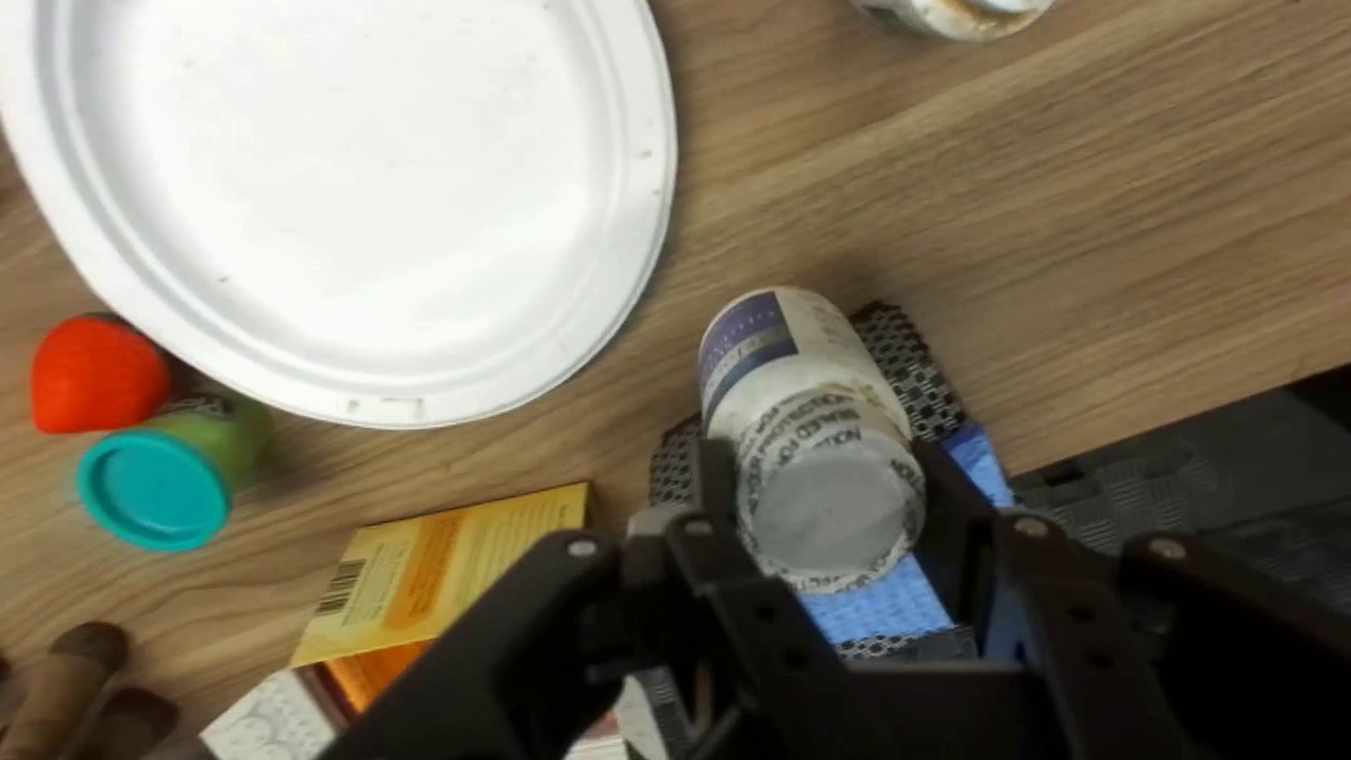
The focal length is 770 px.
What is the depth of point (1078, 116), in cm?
27.5
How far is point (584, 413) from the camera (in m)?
0.330
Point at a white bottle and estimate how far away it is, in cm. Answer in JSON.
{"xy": [787, 359], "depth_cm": 16.8}
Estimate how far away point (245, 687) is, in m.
0.406
